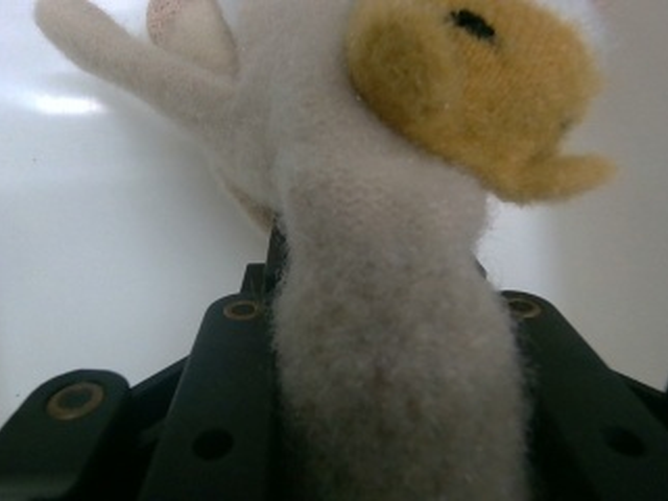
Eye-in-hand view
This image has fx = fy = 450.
Which is the more distant of pixel (579, 312) and the plush toy at (393, 345)?
Answer: pixel (579, 312)
Estimate the distance between the camera and pixel (470, 103). Use metres.
Answer: ~0.066 m
How far does the camera sit from pixel (182, 134)? Use metres.
Answer: ~0.141 m
Estimate the distance between the camera and pixel (337, 397). Use metres.
Answer: ~0.062 m
